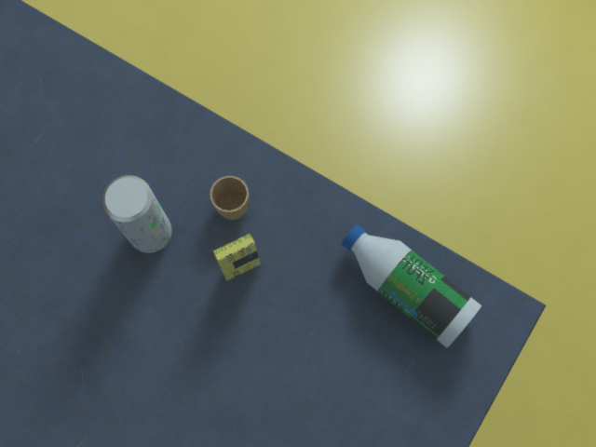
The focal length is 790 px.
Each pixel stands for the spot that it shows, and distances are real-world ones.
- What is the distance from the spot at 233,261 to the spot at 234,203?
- Around 10.9 centimetres.
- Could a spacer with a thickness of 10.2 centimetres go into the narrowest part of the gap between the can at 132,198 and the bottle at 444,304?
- Yes.
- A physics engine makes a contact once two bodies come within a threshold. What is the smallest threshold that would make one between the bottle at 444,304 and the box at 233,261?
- Around 9.8 centimetres.
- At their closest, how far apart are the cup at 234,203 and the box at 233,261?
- Around 4.7 centimetres.
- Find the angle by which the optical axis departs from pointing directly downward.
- Around 17°.
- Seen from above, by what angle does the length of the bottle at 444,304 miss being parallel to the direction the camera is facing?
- Around 46°.
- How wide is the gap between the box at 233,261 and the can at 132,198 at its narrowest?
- Around 7.5 centimetres.
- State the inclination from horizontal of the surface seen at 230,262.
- Around 90°.
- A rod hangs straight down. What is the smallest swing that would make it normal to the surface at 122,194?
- Around 0°.
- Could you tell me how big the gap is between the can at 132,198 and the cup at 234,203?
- Around 5.7 centimetres.
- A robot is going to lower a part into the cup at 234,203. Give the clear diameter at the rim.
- Around 4.1 centimetres.
